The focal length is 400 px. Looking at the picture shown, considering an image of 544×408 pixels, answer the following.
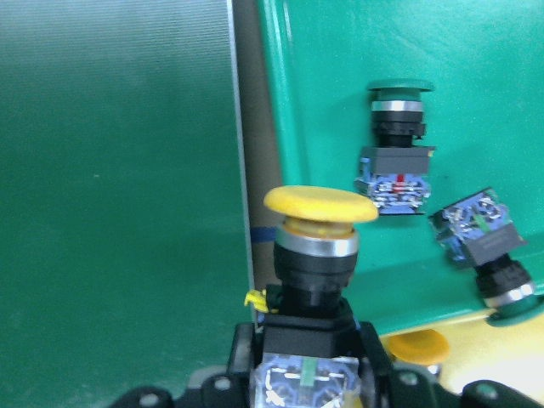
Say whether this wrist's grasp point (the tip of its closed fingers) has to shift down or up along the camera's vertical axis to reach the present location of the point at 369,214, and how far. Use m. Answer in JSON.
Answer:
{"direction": "up", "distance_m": 0.054}

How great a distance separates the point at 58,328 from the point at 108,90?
0.348 feet

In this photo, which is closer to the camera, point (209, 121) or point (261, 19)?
point (209, 121)

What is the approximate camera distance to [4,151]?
16.0cm

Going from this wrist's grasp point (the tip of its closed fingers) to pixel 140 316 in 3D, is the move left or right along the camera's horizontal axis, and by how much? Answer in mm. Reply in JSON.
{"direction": "left", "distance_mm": 72}

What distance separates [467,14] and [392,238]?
14.9 cm

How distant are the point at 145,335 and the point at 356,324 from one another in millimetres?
97

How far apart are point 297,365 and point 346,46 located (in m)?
0.186

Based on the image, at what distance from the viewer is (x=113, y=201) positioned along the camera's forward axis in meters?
0.170

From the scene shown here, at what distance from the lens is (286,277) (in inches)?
5.63

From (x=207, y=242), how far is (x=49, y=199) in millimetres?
68

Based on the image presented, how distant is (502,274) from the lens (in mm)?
228

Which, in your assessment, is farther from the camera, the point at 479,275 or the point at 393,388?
the point at 479,275

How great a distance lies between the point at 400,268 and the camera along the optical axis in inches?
10.52

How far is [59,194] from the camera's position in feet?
0.544

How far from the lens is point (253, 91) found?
23.8 cm

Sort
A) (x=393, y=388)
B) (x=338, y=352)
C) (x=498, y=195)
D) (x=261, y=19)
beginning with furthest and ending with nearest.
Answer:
1. (x=498, y=195)
2. (x=261, y=19)
3. (x=338, y=352)
4. (x=393, y=388)

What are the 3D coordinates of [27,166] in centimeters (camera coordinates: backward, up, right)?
(-16.2, 1.6, -10.1)

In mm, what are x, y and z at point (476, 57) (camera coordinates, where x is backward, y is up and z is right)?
(-252, 94, 130)

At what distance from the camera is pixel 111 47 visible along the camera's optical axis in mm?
160

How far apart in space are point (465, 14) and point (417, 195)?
0.393ft

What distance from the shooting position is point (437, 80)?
9.88 inches

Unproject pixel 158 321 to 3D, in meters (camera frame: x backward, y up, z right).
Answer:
(-0.181, -0.054, -0.053)

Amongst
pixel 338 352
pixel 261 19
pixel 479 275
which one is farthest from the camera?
pixel 479 275

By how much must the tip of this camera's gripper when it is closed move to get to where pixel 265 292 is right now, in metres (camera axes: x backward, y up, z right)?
(-0.002, 0.021, -0.015)

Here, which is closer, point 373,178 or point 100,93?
point 100,93

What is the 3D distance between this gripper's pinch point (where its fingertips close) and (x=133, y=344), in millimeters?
79
